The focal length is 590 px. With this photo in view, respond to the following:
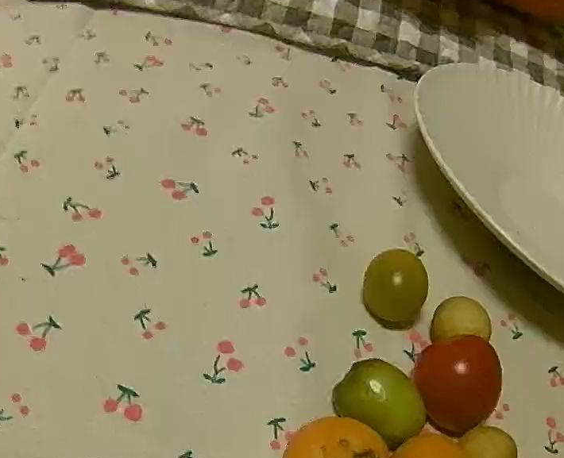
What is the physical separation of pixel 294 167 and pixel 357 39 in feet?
0.455

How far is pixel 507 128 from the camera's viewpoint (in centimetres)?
36.9

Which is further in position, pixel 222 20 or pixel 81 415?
pixel 222 20

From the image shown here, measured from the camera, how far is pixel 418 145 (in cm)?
34.5

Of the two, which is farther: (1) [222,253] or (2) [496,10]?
(2) [496,10]

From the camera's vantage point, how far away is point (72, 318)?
21.0cm

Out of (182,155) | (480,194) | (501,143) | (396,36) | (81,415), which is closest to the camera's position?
(81,415)

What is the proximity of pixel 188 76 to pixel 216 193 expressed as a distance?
0.316 feet

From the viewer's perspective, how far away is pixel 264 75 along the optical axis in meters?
0.350

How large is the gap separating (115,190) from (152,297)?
61 millimetres

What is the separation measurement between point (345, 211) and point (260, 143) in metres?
0.056

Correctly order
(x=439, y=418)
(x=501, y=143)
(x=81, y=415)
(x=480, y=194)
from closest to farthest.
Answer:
(x=81, y=415) → (x=439, y=418) → (x=480, y=194) → (x=501, y=143)

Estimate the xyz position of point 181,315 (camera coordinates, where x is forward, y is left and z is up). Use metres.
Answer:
(0.224, 0.039, -0.033)

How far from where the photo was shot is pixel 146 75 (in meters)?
0.328

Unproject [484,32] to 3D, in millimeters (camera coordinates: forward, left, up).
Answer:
(416, -152, 153)

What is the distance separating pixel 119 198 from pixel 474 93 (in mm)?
233

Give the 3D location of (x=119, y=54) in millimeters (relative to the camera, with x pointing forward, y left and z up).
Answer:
(336, 94, 107)

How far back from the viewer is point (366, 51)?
0.384m

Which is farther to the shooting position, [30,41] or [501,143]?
[501,143]

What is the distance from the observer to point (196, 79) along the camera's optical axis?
0.333 metres

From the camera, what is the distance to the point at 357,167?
1.047 ft

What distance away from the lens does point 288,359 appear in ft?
0.730

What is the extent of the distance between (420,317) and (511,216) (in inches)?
4.45
